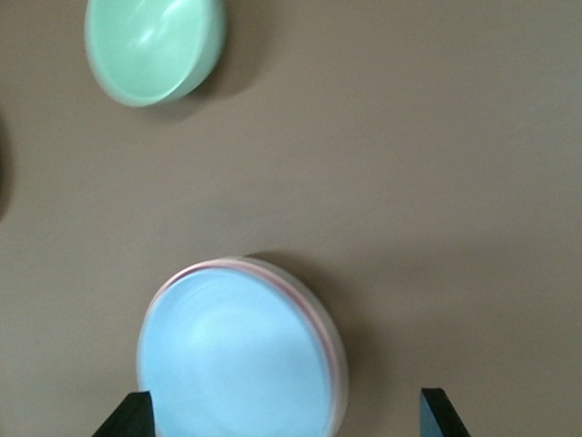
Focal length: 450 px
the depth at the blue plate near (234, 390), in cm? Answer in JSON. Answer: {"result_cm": 40.0}
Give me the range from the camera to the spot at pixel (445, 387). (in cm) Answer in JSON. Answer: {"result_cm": 34.4}
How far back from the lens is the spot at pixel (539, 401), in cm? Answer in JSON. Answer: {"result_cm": 31.4}
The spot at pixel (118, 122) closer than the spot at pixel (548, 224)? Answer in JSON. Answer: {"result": false}
